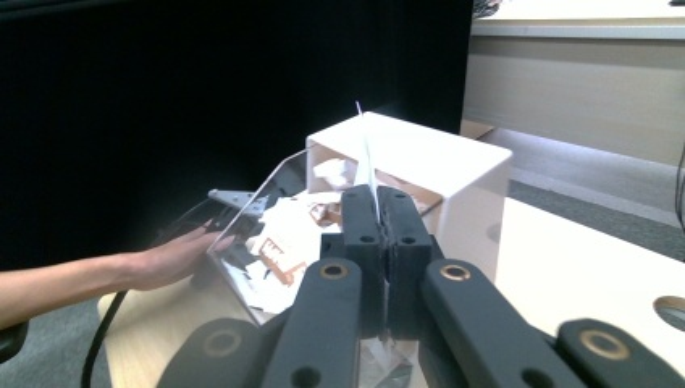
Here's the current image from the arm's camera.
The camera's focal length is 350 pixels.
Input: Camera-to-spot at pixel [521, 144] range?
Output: roughly 207.5 cm
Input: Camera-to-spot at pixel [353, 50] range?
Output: roughly 87.5 cm
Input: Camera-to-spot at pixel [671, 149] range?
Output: roughly 133.8 cm
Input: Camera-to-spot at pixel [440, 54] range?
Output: roughly 119.7 cm
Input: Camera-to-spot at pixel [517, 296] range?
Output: roughly 42.7 cm
